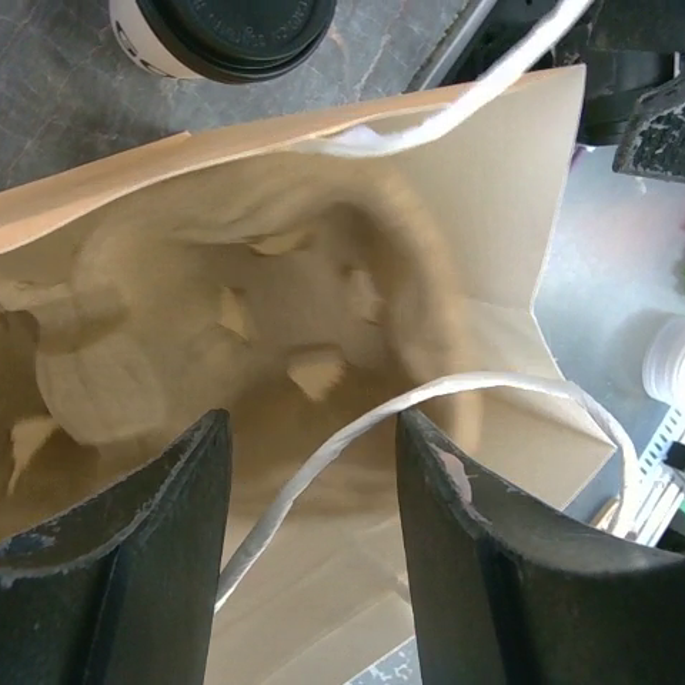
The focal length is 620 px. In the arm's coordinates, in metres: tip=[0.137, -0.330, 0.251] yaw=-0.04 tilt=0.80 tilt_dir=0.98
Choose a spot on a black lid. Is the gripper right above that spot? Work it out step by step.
Black lid: at (240, 39)
Spot straight below the gripper: (116, 294)
Gap right in the image ≈ 0.033 m
Gap up in the image ≈ 0.114 m
Image right, in the arm's axes = (cos(yaw), sin(yaw)) = (cos(-0.04), sin(-0.04)) = (0.999, -0.040)
Image up, in the arm's axes = (-sin(yaw), cos(yaw)) = (0.040, 0.999)
Move = gap right × image right + gap up × image up = 0.033 × (0.999, -0.040) + 0.114 × (0.040, 0.999) = (0.038, 0.113) m
New position = tip + move = (0.137, -0.330) + (0.038, 0.113) = (0.175, -0.217) m
Length of the move = √(0.038² + 0.113²) = 0.119 m
Lined up (within 0.02 m)? 0.119 ≥ 0.02, so no
